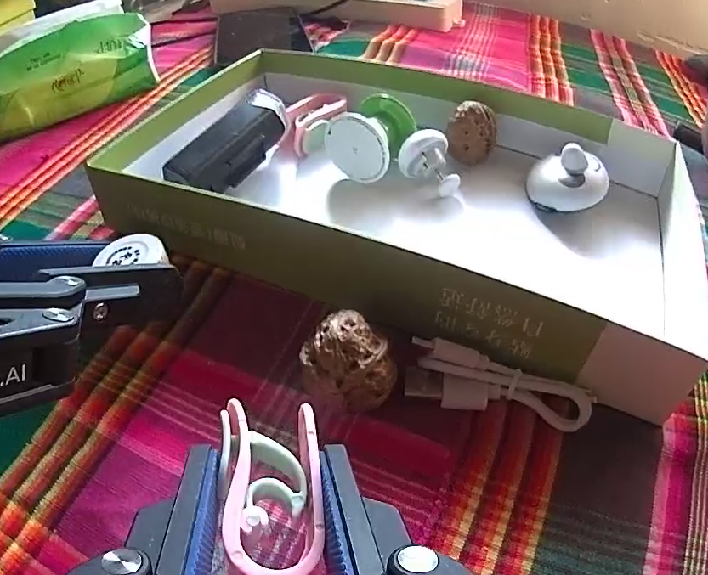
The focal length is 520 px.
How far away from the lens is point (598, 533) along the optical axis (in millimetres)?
128

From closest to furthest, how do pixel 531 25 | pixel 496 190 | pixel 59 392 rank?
pixel 59 392 → pixel 496 190 → pixel 531 25

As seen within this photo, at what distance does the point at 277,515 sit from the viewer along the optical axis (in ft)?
0.36

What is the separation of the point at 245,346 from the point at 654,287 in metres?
0.17

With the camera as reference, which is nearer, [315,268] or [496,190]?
[315,268]

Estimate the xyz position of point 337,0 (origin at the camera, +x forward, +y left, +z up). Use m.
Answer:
(0.444, 0.006, 0.272)

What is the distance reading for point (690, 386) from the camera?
0.14 meters

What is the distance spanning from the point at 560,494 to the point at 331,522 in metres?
0.08

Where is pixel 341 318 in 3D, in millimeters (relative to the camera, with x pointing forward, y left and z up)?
(147, 4, -9)

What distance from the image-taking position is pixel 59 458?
5.51 inches

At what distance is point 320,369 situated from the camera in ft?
0.47

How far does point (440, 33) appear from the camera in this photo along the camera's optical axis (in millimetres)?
424

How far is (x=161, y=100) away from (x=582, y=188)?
26.9 cm

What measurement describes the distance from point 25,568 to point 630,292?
23.7 cm

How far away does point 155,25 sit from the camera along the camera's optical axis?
487mm

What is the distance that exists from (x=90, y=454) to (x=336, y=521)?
3.75 inches

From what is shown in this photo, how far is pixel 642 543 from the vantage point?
0.409 ft

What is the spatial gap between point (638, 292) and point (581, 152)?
0.07m

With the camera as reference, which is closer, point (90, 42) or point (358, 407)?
point (358, 407)

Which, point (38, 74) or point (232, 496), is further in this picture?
point (38, 74)

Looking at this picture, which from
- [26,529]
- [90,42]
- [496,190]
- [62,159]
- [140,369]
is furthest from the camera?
[90,42]

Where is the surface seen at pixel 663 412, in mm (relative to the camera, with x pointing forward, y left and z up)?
(146, -103, -37)

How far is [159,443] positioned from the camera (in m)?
0.15
